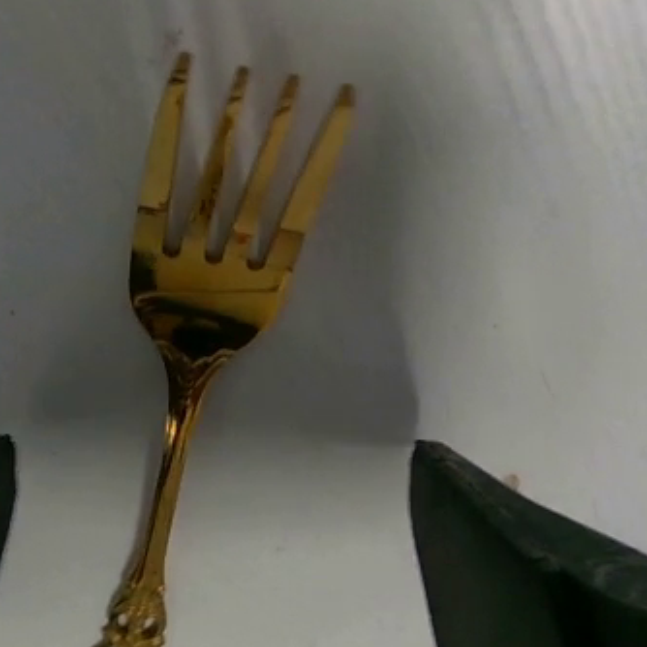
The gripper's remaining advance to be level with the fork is 0.011 m.
